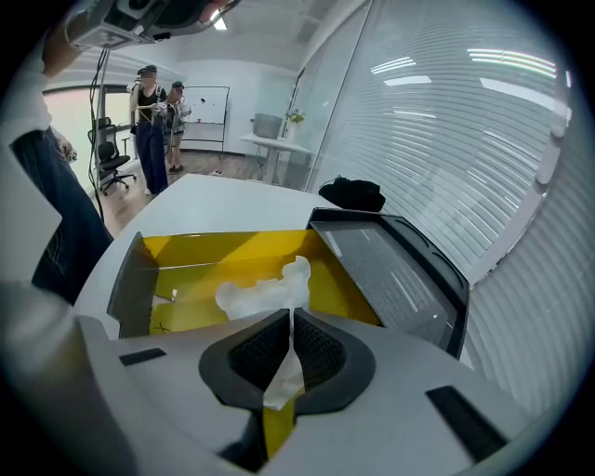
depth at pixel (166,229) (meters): 0.166
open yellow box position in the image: (215,246)
